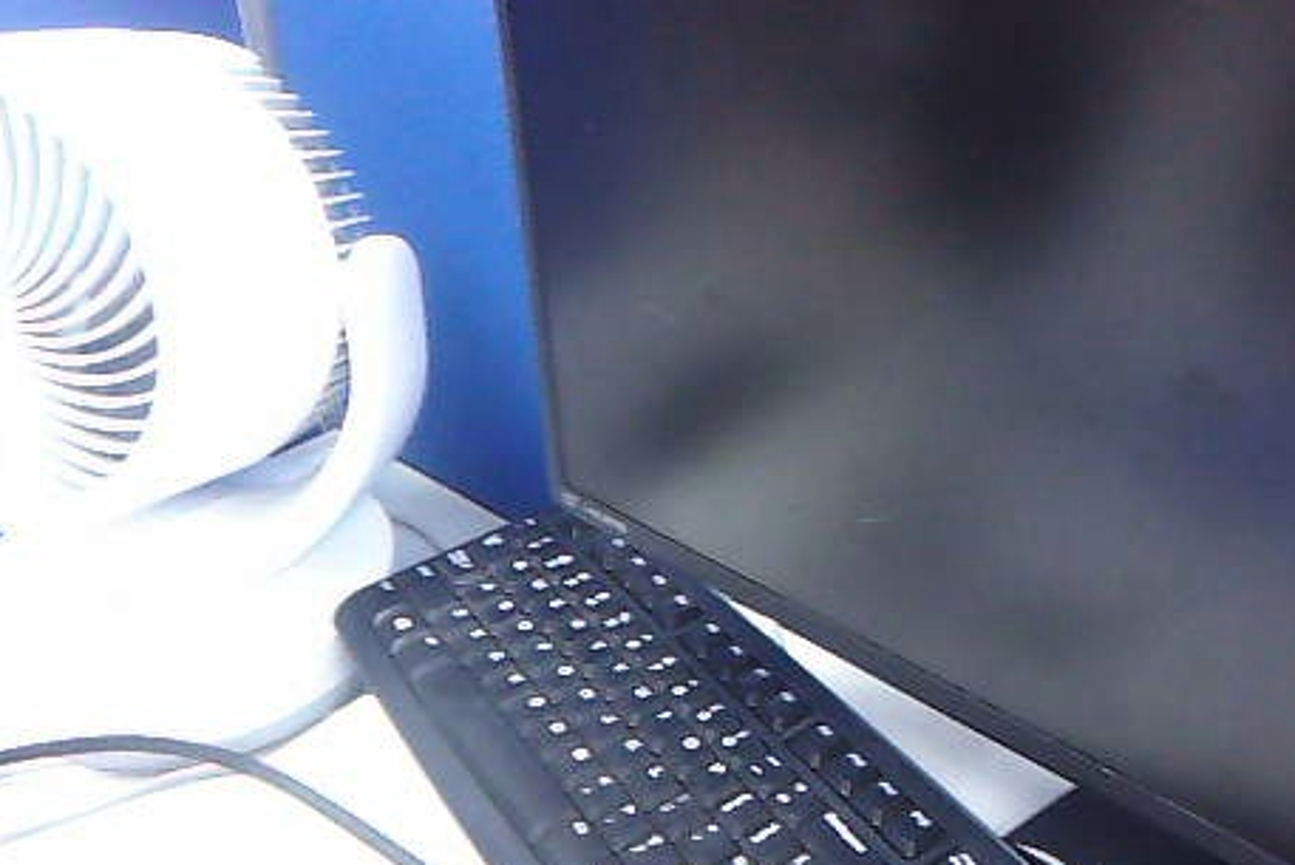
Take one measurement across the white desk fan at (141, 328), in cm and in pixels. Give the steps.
Actual size ≈ 30.0 cm
Endpoints: (141, 32), (141, 730)
Size in pixels = 730 - 32 = 698 px
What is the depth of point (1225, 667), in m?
0.322
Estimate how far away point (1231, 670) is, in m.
0.321
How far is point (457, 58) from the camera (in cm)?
62.8
